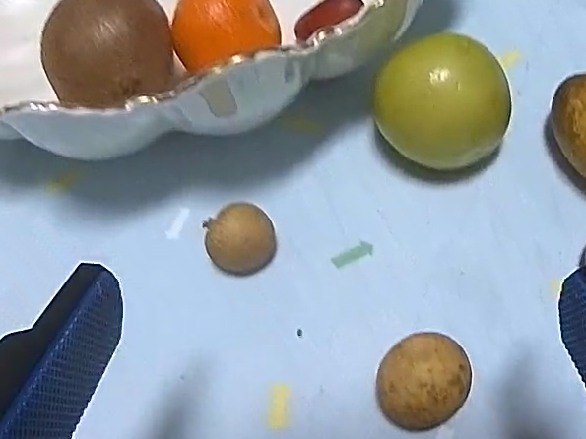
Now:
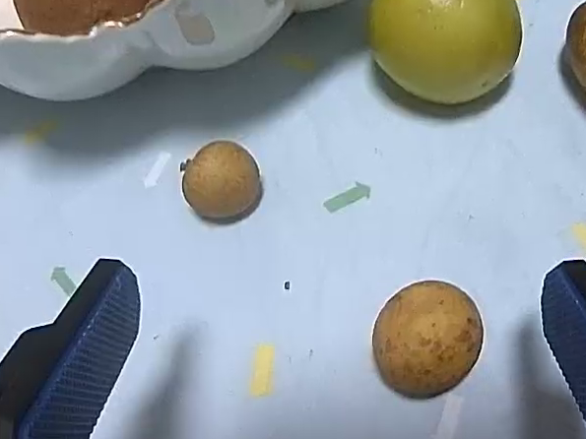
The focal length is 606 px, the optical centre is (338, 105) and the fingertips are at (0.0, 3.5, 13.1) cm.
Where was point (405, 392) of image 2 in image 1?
[404, 426]
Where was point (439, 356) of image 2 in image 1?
[434, 397]
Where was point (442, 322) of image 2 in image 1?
[437, 368]
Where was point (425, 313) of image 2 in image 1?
[423, 360]
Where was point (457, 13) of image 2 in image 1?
[454, 93]
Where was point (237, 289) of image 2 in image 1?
[255, 334]
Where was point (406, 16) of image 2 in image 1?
[408, 92]
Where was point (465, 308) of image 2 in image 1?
[457, 356]
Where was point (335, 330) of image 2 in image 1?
[344, 373]
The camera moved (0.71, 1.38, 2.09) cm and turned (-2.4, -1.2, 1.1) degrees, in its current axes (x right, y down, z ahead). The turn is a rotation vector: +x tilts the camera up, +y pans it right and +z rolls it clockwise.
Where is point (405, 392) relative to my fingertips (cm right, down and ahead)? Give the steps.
Match in image 1: (404, 426)
Lens distortion: too large to triangulate
Depth ≈ 13.5 cm
Right of the camera ≈ 1.6 cm
Down from the camera ≈ 7.0 cm
From the fingertips = (right, down, depth) - fingertips = (1.6, 7.0, 13.5) - (0.0, 3.5, 13.1) = (1.6, 3.5, 0.4) cm
Between the fingers? no
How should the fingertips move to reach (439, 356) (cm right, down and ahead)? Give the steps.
Match in image 1: (434, 397)
Lens distortion: too large to triangulate
Depth ≈ 12.4 cm
Right of the camera ≈ 2.2 cm
Down from the camera ≈ 5.5 cm
From the fingertips = (right, down, depth) - fingertips = (2.2, 5.5, 12.4) - (0.0, 3.5, 13.1) = (2.2, 2.0, -0.7) cm
Between the fingers? maybe
